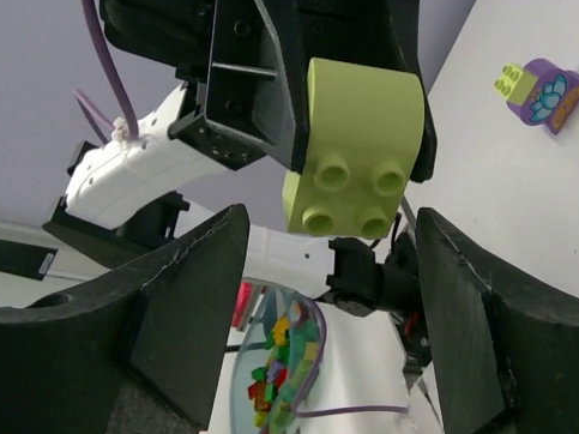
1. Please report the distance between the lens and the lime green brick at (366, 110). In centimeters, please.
12.7 cm
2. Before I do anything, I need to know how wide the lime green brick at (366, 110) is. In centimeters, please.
2.9 cm
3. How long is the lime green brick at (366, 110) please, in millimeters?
50 mm
